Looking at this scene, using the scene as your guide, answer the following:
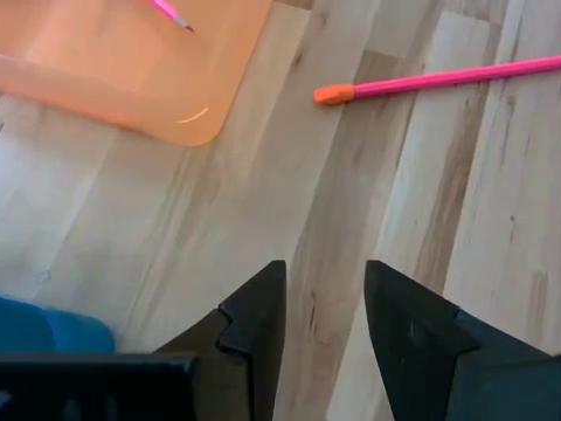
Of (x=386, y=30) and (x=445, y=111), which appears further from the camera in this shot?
(x=386, y=30)

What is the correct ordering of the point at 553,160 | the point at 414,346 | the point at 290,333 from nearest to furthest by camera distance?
the point at 414,346 < the point at 290,333 < the point at 553,160

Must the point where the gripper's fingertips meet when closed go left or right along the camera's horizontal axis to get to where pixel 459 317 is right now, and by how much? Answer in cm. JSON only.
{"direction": "right", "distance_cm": 1.9}

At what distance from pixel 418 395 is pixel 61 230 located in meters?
0.229

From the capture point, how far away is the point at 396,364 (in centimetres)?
8.1

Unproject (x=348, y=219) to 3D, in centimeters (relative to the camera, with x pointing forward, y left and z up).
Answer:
(22.7, -4.1, -0.5)

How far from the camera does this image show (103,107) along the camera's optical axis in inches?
10.03

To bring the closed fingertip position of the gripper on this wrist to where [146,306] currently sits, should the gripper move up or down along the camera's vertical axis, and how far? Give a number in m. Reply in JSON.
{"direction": "down", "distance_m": 0.035}

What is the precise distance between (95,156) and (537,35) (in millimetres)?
312

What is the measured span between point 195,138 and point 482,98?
190 millimetres

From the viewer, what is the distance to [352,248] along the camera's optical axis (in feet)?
0.726

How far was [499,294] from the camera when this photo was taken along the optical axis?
20.9 cm

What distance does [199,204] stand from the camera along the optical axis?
0.768 feet

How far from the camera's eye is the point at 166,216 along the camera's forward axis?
233 millimetres

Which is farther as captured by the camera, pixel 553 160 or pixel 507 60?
pixel 507 60

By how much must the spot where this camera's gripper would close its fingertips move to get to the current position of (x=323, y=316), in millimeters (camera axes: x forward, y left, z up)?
(103, -9, -39)

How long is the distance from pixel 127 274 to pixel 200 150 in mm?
87

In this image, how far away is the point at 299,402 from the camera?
0.199 metres

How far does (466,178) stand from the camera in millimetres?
230

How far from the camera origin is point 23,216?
237mm

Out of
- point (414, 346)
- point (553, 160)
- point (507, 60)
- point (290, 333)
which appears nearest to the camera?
point (414, 346)

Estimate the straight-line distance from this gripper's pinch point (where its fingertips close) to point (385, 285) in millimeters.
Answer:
24

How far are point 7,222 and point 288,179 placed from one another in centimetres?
17.4

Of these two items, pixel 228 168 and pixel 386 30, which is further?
pixel 386 30

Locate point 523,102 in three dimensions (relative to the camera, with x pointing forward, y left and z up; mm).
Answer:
(243, -161, 72)

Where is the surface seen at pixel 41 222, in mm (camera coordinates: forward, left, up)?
(236, 146, -8)

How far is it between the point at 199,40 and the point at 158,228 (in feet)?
0.445
